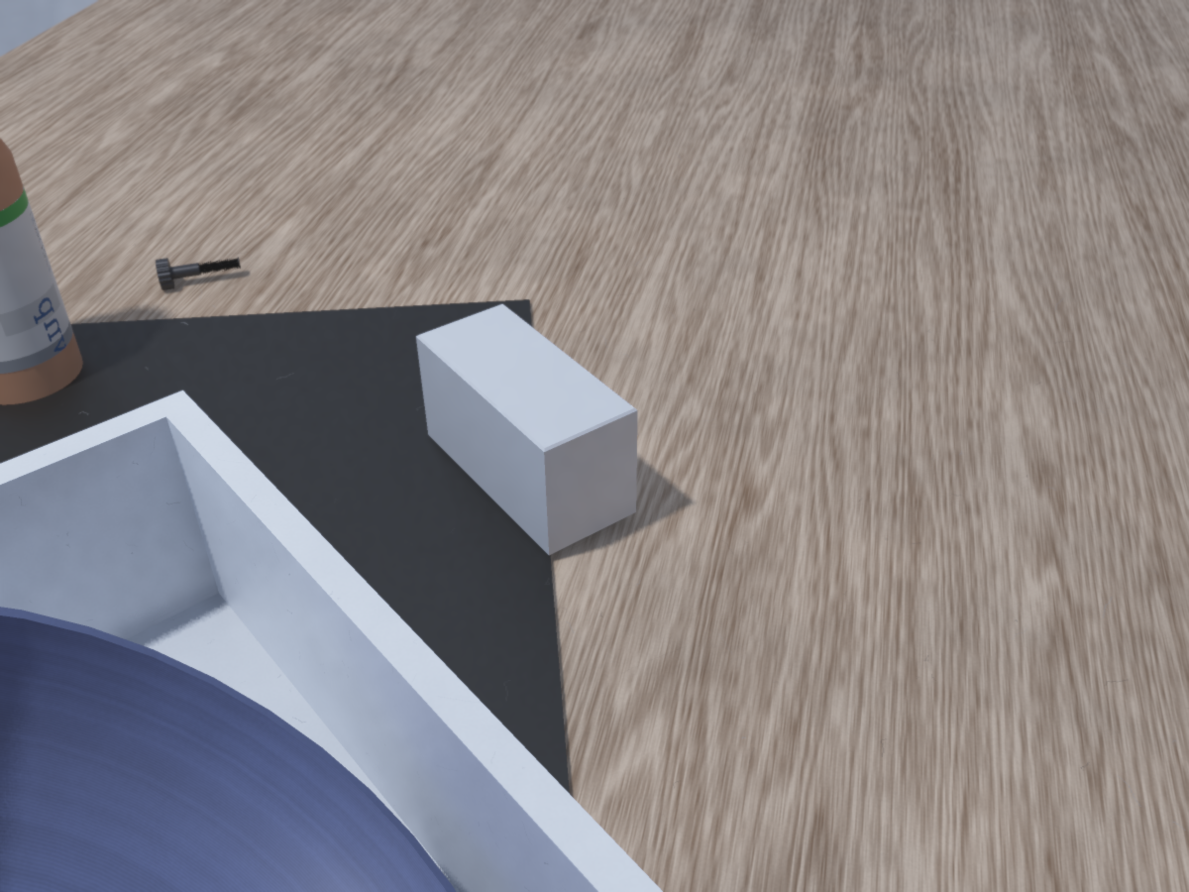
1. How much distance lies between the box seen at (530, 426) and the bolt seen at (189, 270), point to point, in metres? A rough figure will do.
0.25 meters
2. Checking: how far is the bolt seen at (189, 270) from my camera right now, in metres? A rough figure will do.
0.54 meters
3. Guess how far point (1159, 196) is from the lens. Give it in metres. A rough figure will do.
0.61 meters
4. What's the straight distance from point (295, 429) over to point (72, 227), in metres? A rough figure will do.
0.23 meters
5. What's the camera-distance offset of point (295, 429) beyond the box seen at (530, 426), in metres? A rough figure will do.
0.08 meters
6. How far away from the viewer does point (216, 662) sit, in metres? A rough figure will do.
0.36 meters
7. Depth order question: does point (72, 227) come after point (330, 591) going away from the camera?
yes
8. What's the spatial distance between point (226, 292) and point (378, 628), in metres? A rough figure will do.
0.32 meters
